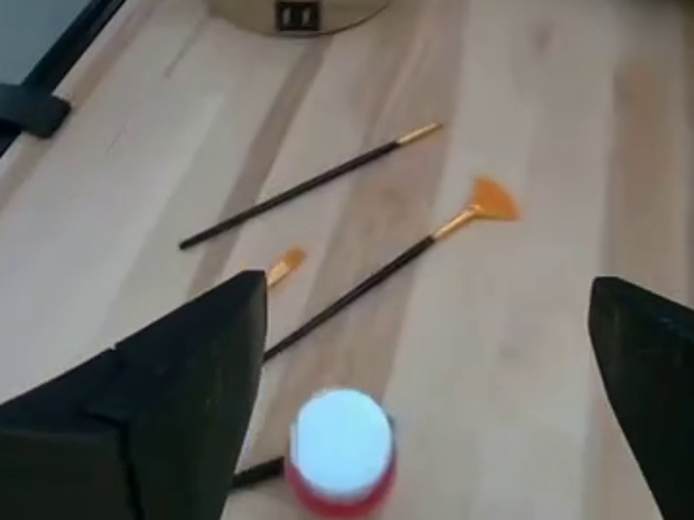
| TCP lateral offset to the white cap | 19 millimeters to the left |
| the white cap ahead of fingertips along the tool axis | 35 millimeters |
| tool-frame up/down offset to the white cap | 67 millimeters down |
